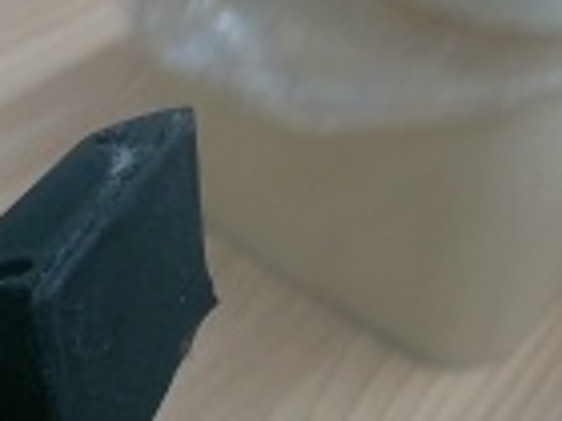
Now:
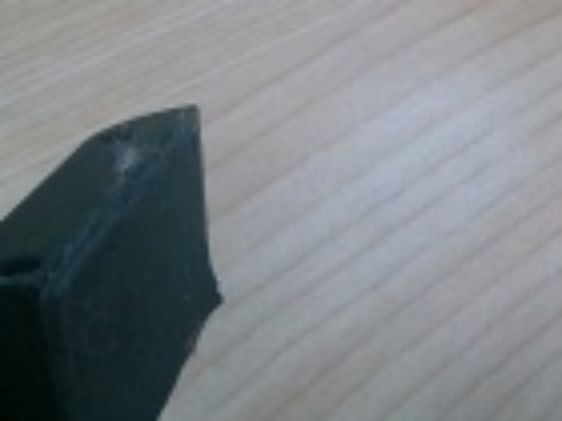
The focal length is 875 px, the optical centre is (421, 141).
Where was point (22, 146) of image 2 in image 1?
out of view
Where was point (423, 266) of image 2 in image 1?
out of view
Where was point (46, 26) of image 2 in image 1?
out of view
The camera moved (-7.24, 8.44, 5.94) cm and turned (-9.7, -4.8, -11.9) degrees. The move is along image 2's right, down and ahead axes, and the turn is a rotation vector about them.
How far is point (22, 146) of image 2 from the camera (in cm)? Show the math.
Match in image 1: out of view, so can't triangulate
Estimated depth ≈ 14.2 cm
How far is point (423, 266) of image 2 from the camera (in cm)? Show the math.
Match in image 1: out of view, so can't triangulate
Estimated depth ≈ 14.0 cm
